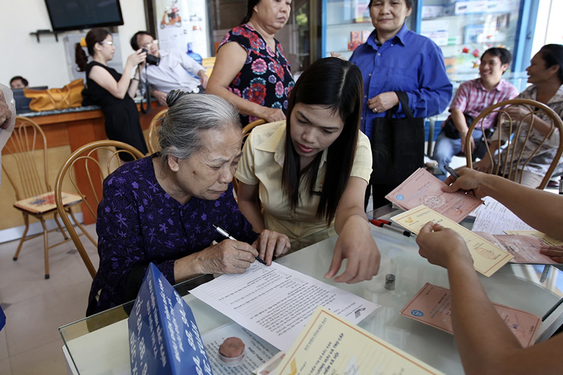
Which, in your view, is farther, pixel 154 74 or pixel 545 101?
pixel 154 74

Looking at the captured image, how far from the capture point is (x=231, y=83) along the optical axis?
187cm

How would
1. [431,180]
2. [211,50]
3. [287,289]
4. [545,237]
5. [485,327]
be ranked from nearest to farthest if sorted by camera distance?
[485,327] < [287,289] < [545,237] < [431,180] < [211,50]

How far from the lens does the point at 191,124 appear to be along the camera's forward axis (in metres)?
1.00

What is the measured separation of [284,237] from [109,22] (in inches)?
226

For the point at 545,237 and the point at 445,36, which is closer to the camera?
the point at 545,237

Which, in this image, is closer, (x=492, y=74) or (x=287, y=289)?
(x=287, y=289)

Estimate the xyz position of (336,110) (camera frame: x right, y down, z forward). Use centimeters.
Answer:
(17, -24, 122)

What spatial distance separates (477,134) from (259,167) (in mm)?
2827

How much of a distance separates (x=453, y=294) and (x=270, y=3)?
163 centimetres

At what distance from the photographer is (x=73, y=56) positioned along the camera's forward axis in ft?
19.0

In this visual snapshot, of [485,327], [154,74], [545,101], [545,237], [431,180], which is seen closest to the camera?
[485,327]

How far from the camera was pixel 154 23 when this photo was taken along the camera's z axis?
19.5 feet

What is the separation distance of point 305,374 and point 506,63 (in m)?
3.73

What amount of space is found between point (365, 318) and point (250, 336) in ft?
0.75

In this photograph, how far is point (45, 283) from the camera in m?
2.38

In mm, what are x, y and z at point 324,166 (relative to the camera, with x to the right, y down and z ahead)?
(149, -73, 1404)

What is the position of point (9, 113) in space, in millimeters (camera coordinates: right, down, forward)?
(-602, -165, 825)

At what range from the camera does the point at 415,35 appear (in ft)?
6.62

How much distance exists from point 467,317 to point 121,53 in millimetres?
6379

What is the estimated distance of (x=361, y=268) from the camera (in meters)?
0.87

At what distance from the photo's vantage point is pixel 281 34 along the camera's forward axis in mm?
5801

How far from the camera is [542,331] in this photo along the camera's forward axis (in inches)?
30.1
